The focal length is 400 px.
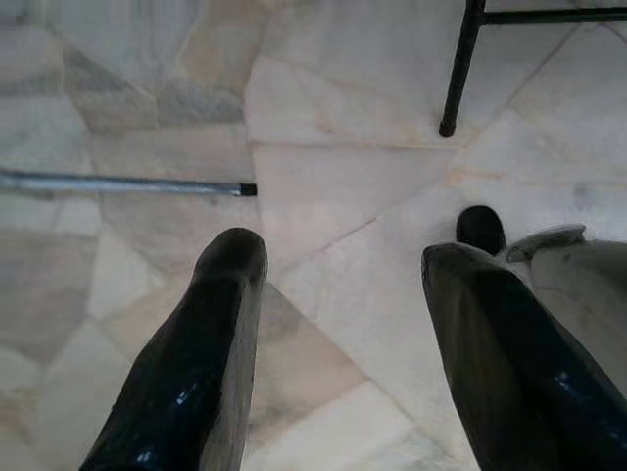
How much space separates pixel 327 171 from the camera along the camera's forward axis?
0.663m

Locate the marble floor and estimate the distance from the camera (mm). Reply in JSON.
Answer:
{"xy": [322, 147], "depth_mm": 664}

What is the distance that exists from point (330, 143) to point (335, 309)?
27.8cm

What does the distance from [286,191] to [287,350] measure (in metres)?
0.273

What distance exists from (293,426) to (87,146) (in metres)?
0.651

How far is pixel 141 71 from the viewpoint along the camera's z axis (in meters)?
0.731

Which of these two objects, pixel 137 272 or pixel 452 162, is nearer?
pixel 452 162

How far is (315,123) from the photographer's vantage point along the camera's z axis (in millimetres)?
666

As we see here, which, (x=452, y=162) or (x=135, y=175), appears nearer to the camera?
(x=452, y=162)

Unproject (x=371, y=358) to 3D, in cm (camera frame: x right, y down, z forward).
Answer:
(9.3, 20.4, 65.4)

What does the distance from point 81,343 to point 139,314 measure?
6.72 inches

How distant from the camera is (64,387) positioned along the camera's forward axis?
0.828 metres

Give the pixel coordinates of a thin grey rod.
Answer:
[119,184]

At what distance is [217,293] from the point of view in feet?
0.222

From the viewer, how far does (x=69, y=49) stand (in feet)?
2.566

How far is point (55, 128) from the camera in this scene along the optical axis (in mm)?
787

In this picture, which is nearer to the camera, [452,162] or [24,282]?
[452,162]

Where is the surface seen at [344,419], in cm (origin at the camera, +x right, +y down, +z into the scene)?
(4.9, 31.1, 66.7)

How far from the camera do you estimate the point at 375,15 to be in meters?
0.640
